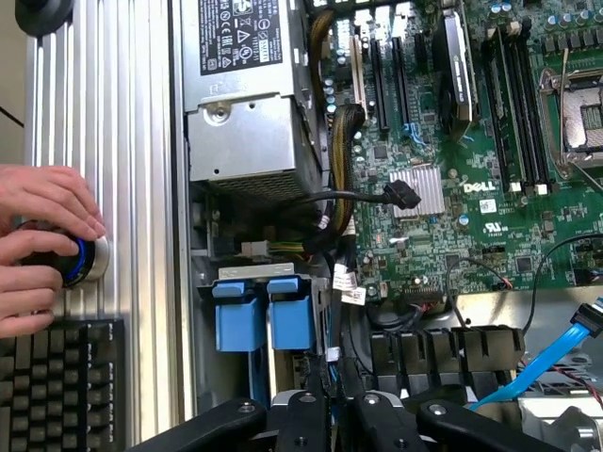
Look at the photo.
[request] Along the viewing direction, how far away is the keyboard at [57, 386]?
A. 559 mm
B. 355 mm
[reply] B.
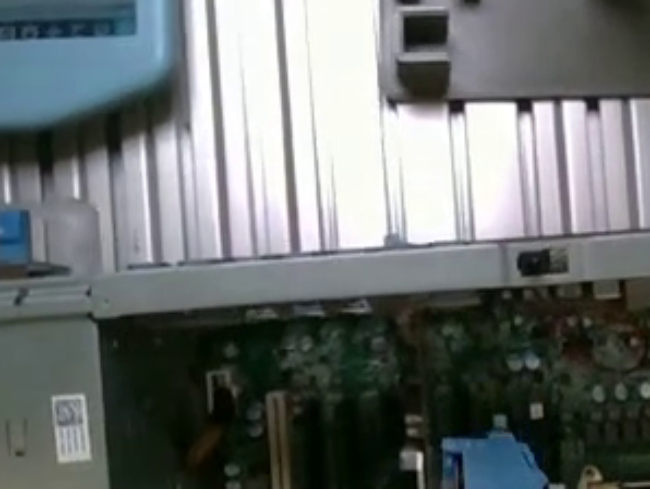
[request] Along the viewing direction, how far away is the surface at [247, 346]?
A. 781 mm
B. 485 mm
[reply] B.
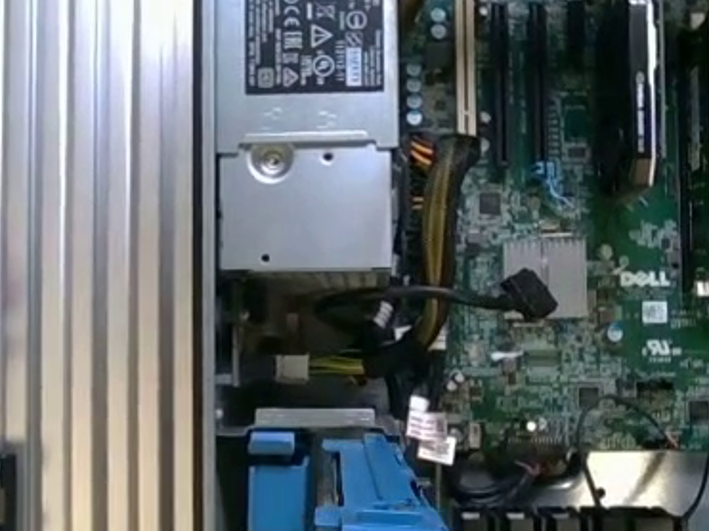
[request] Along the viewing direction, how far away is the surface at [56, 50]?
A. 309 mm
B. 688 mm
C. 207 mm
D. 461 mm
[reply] D.
